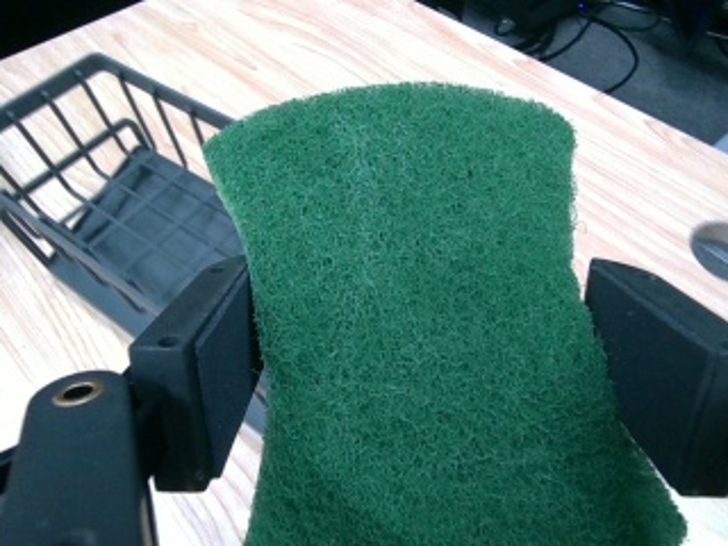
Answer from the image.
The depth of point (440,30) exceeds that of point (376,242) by 36.3 cm.
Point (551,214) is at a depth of 8.7 cm.
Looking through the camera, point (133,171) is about 30.1 cm away.
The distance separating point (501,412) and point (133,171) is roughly 28.7 cm.
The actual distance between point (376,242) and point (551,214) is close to 3.2 cm.
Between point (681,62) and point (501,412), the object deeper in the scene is point (681,62).
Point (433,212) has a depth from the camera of 8.4 cm.
